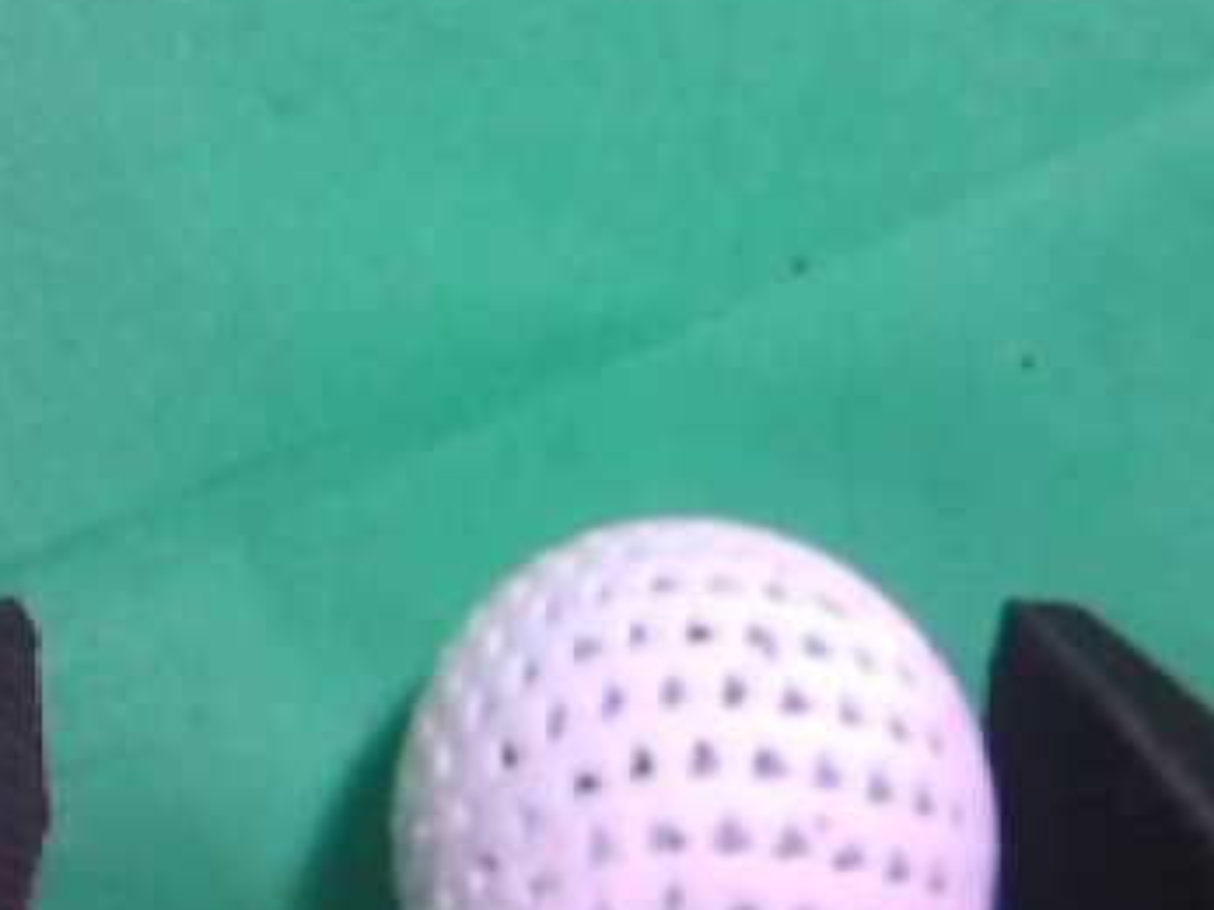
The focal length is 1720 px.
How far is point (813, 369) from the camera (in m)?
0.139
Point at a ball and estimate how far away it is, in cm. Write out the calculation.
Location: (694, 838)
Edge pixels: (393, 840), (998, 840)
Size in the image = 998 - 393 = 605 px
True size ≈ 3.8 cm
Distance = focal length × true size / size in the image = 1720 × 3.8 / 605 = 10.8 cm
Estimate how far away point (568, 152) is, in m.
0.139
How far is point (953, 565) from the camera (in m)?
0.139
